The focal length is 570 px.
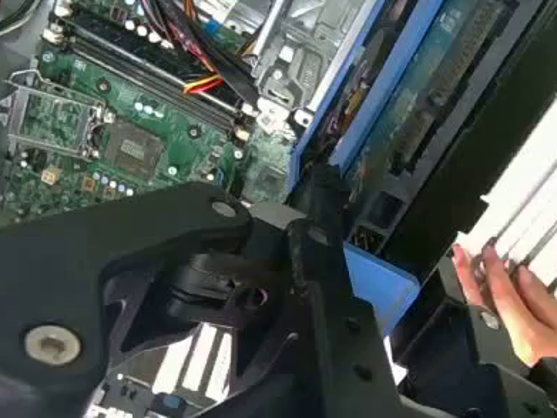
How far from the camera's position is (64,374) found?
2.51 inches

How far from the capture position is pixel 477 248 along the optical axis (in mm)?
502

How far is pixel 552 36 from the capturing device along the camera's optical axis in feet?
0.324

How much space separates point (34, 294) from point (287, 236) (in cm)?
5.9

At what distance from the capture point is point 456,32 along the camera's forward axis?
105mm

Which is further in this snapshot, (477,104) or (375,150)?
(375,150)

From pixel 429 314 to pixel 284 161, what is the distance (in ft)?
1.132

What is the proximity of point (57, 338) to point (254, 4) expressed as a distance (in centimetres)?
39.7

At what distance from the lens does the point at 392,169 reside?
11.6 centimetres

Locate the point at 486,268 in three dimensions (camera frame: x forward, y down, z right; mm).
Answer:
(499, 54, 190)

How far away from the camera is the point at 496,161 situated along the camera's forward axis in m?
0.111

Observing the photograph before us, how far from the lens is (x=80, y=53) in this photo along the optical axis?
439mm

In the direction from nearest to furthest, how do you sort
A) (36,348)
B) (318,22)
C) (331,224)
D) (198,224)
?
(36,348)
(198,224)
(331,224)
(318,22)

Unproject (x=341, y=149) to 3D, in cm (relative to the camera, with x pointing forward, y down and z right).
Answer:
(15.3, -1.6, 1.7)

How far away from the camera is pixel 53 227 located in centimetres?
8.6

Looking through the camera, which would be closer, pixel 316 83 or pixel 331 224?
pixel 331 224

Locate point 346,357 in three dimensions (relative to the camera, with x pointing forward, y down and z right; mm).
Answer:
(80, 21, 10)

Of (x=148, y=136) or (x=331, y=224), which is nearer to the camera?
(x=331, y=224)

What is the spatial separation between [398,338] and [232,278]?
0.049 m

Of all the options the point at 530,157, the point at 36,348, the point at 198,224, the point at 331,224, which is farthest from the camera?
the point at 530,157

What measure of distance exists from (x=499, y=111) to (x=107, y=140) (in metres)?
0.410

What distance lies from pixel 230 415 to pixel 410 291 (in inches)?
2.39

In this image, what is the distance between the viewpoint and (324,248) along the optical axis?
11.3 centimetres
